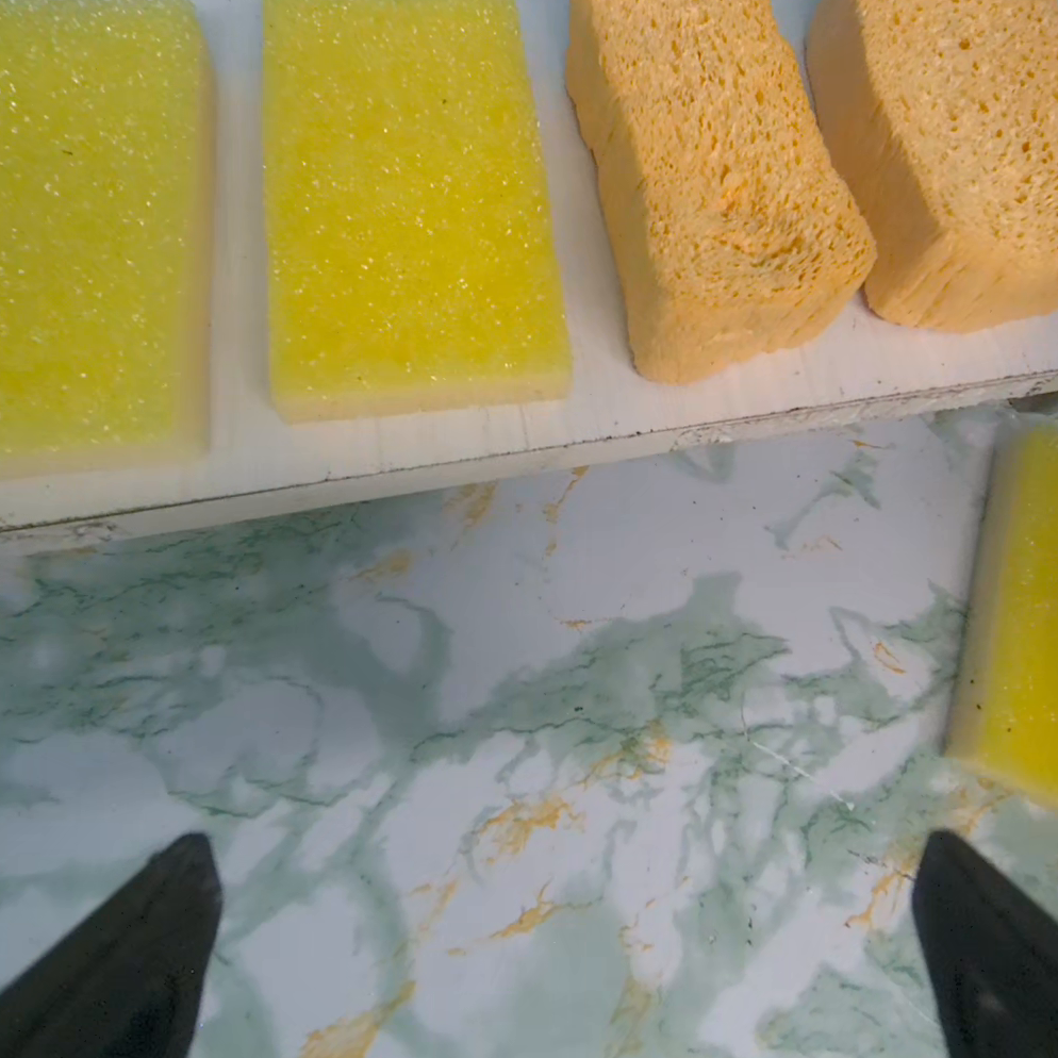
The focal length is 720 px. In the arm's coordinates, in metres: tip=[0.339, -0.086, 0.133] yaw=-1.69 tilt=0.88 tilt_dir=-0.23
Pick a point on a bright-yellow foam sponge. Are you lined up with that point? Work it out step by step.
Bright-yellow foam sponge: at (11, 321)
Spot straight below the gripper: (498, 825)
Error right in the picture: about -0.110 m
Error up in the picture: about 0.095 m
Picture right, in the arm's axes = (cos(yaw), sin(yaw)) = (cos(-1.69), sin(-1.69)) = (-0.119, -0.993)
Picture up, in the arm's axes = (-sin(yaw), cos(yaw)) = (0.993, -0.119)
Move = error right * picture right + error up * picture up = -0.110 * (-0.119, -0.993) + 0.095 * (0.993, -0.119) = (0.107, 0.098) m
Target = tip + move = (0.339, -0.086) + (0.107, 0.098) = (0.446, 0.012) m
Length of the move = sqrt(0.107^2 + 0.098^2) = 0.145 m
Lined up (within 0.02 m)? 0.145 >= 0.02, so no
